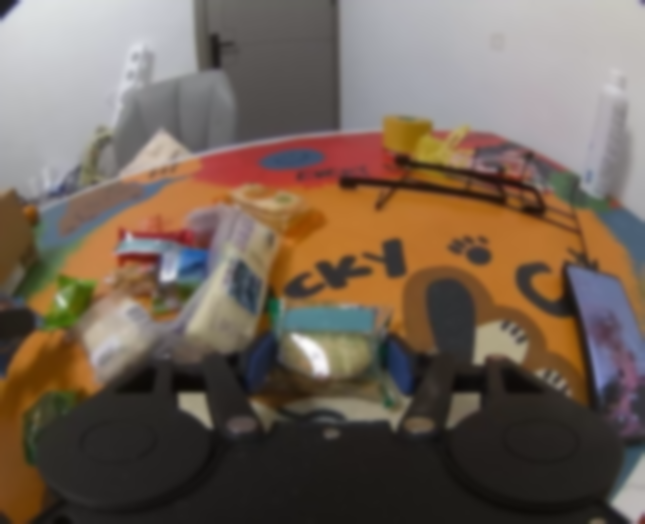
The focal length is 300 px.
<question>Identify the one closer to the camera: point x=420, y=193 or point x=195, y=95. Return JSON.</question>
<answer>{"estimate": "point x=420, y=193"}</answer>
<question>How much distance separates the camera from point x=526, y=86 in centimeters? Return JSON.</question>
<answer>{"estimate_cm": 51.6}</answer>
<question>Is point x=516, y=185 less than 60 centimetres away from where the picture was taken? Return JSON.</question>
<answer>{"estimate": true}</answer>
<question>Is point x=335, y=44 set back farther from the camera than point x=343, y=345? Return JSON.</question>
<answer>{"estimate": true}</answer>
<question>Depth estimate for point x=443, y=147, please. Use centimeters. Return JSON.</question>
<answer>{"estimate_cm": 35.4}</answer>
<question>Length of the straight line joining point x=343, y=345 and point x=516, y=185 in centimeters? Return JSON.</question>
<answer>{"estimate_cm": 33.7}</answer>
